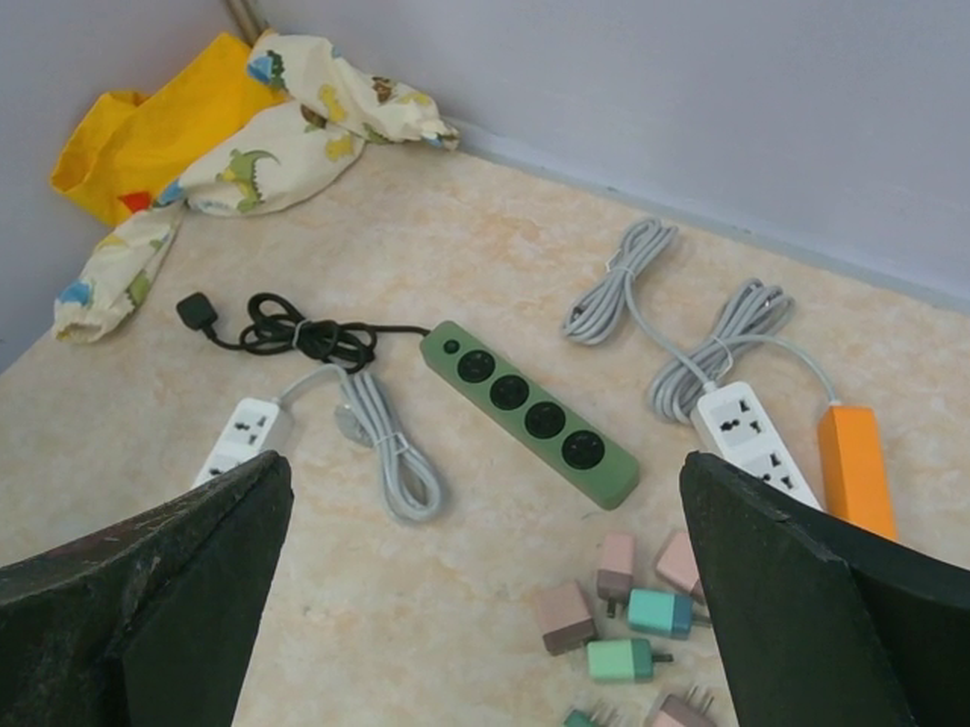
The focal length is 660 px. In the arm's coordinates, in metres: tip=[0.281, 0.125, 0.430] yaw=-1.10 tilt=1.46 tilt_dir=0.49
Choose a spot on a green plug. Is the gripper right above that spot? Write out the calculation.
Green plug: pixel (622, 659)
Where the gripper would land: (575, 700)
Offset right in the image ~ 0.036 m
Offset up in the image ~ 0.021 m
Image right, in the arm's axes = (cos(yaw), sin(yaw)) = (cos(-1.10), sin(-1.10)) = (0.454, -0.891)
Image up, in the arm's axes = (-sin(yaw), cos(yaw)) = (0.891, 0.454)
Move = offset right * image right + offset up * image up = 0.036 * (0.454, -0.891) + 0.021 * (0.891, 0.454) = (0.035, -0.023) m
New position = tip + move = (0.281, 0.125) + (0.035, -0.023) = (0.316, 0.102) m
Length of the move = sqrt(0.035**2 + (-0.023)**2) = 0.042 m
Lined up (within 0.02 m)? 0.042 >= 0.02, so no
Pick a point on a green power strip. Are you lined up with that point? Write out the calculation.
Green power strip: pixel (590, 461)
Where the gripper would land: (575, 700)
Offset right in the image ~ 0.024 m
Offset up in the image ~ 0.182 m
Image right, in the arm's axes = (cos(yaw), sin(yaw)) = (cos(-1.10), sin(-1.10)) = (0.454, -0.891)
Image up, in the arm's axes = (-sin(yaw), cos(yaw)) = (0.891, 0.454)
Move = offset right * image right + offset up * image up = 0.024 * (0.454, -0.891) + 0.182 * (0.891, 0.454) = (0.173, 0.061) m
New position = tip + move = (0.281, 0.125) + (0.173, 0.061) = (0.454, 0.186) m
Length of the move = sqrt(0.173**2 + 0.061**2) = 0.183 m
Lined up (within 0.02 m)? 0.183 >= 0.02, so no
